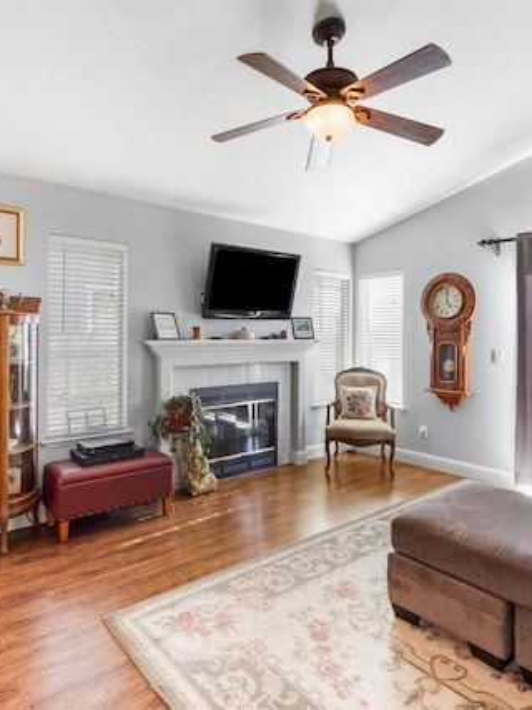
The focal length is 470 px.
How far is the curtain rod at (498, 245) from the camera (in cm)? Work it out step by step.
Endpoints: (477, 242), (516, 241)
Physical span ~ 37.1 cm
Span in pixels = sqrt((516 - 477)**2 + (242 - 241)**2) = 39 px
Distance = focal length * physical span / span in pixels = 470 * 37.1 / 39 = 447.1 cm
